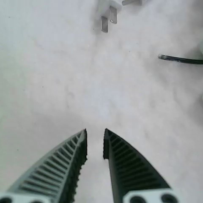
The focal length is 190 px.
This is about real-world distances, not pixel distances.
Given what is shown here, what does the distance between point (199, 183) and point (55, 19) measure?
0.180 m

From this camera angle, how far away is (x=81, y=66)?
16.6 centimetres

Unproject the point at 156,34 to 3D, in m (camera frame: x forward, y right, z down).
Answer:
(0.158, 0.045, -0.055)

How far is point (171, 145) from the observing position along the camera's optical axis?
0.498 feet

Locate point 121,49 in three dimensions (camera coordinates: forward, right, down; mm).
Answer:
(162, 17, -44)

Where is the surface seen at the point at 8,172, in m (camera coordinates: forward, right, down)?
(0.168, -0.082, 0.063)

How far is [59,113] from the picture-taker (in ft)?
0.543

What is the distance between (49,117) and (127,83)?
73 mm

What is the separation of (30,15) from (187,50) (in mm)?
139

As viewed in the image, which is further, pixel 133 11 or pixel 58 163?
pixel 133 11

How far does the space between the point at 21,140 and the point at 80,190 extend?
6.8 cm

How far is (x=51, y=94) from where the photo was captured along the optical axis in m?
0.168

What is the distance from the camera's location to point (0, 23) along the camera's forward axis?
0.178m

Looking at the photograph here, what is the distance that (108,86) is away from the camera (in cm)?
16.1

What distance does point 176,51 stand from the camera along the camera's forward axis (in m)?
0.155

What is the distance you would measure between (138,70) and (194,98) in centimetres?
4.9

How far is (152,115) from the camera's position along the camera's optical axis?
0.508 ft

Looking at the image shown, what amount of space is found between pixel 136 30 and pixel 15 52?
11.0 centimetres

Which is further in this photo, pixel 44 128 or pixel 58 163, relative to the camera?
pixel 44 128

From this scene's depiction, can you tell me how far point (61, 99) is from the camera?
166 mm

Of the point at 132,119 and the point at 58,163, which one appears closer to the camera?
the point at 58,163
